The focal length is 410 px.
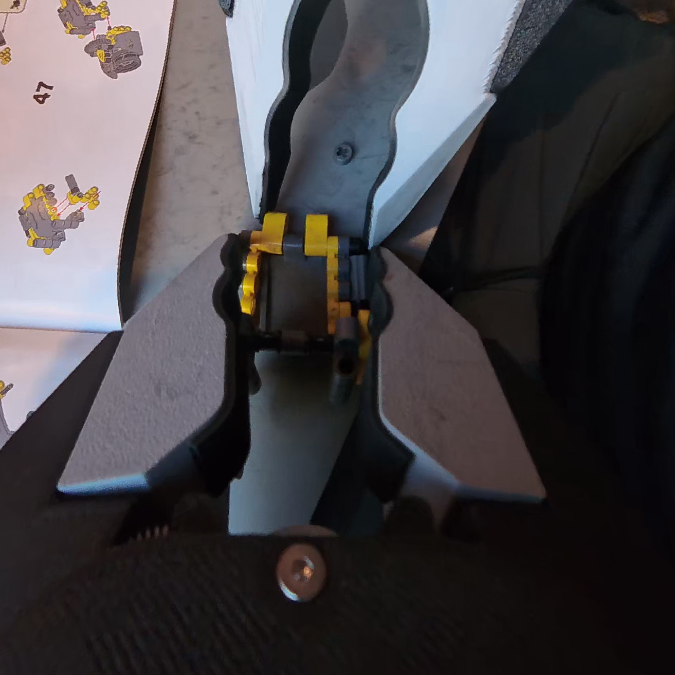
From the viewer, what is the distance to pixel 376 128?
160 mm

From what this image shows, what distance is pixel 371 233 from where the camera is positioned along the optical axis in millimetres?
138

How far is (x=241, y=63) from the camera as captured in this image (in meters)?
0.113

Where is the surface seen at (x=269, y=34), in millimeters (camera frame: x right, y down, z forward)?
(-19, -87, 106)

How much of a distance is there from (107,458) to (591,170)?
0.957 feet

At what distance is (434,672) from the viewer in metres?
0.048

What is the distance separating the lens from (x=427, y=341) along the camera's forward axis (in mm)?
93

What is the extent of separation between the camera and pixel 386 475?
0.254 ft

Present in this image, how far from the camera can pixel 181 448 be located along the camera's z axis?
0.069 metres

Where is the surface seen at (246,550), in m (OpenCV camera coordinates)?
(-0.012, 0.026, 0.055)

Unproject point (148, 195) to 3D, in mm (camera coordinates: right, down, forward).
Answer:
(-77, -58, 156)

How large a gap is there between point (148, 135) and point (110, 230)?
50 millimetres

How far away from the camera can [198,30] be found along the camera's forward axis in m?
0.164

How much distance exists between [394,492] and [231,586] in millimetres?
34

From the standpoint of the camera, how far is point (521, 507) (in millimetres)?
67
